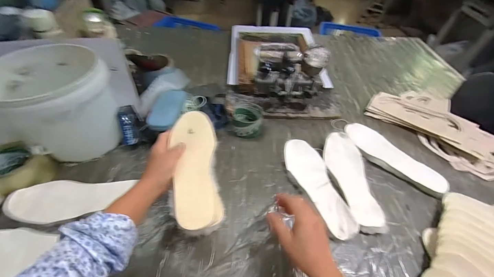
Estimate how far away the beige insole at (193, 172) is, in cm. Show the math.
Opposite edges: (193, 110), (200, 231)
Real size ≈ 23.2 cm
Apparent size = sqrt((200 - 193)^2 + (231 - 110)^2) = 121 px
Focal length ≈ 220 px
Depth = focal length * real size / apparent size = 220 * 23.2 / 121 = 42.2 cm
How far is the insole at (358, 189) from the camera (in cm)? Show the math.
Opposite edges: (332, 132), (373, 234)
Real size ≈ 25.7 cm
Apparent size = sqrt((373 - 332)^2 + (234 - 132)^2) = 110 px
Depth = focal length * real size / apparent size = 220 * 25.7 / 110 = 51.4 cm
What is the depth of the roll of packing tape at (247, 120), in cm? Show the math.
Opposite edges: (247, 102), (247, 138)
Real size ≈ 10.0 cm
Apparent size = 138 - 102 = 36 px
Depth = focal length * real size / apparent size = 220 * 10.0 / 36 = 61.1 cm
